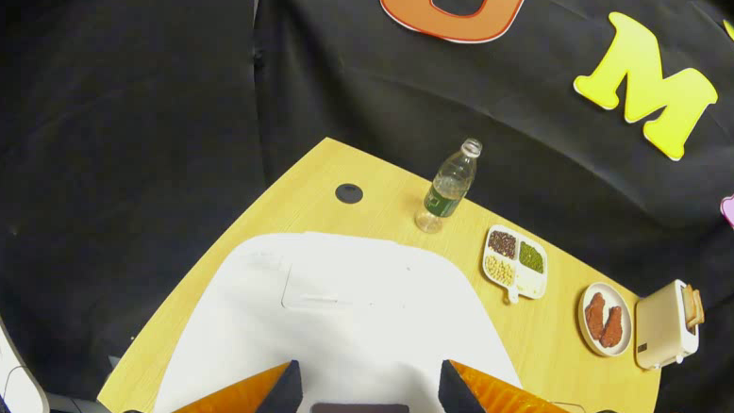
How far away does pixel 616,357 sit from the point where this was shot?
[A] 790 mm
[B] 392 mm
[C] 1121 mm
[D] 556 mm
[B]
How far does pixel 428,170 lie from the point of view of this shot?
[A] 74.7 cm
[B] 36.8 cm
[A]
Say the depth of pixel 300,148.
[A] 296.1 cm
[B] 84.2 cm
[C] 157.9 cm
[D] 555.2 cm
[B]
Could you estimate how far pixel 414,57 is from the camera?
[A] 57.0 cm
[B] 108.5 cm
[A]
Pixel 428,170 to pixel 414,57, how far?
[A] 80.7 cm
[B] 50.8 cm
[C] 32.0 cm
[C]
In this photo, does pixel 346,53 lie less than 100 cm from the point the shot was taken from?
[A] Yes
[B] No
[A]
